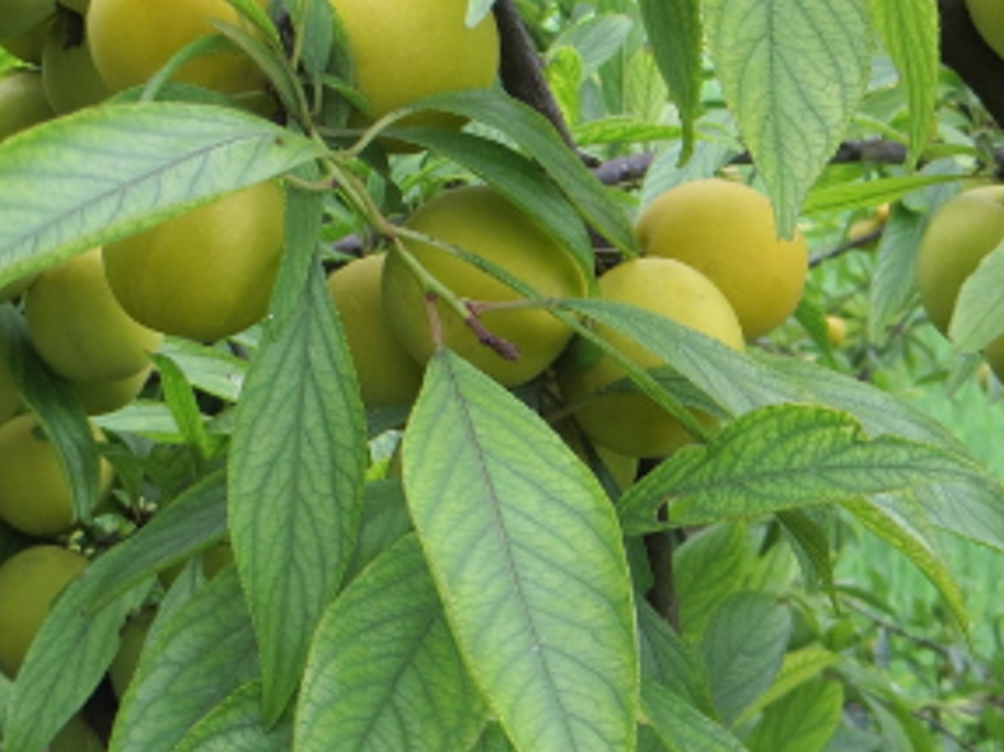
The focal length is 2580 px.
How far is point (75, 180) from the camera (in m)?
0.376
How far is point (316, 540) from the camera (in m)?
0.410
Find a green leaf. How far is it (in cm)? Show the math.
Position in the image: (299, 459)
Edge pixels: (285, 711), (306, 194)
Apparent size = √((306 - 285)² + (711 - 194)²) = 517 px
Actual size ≈ 8.3 cm
Depth = focal length · actual size / apparent size = 2580 · 8.3 / 517 = 41.4 cm
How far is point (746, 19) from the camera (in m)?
0.412
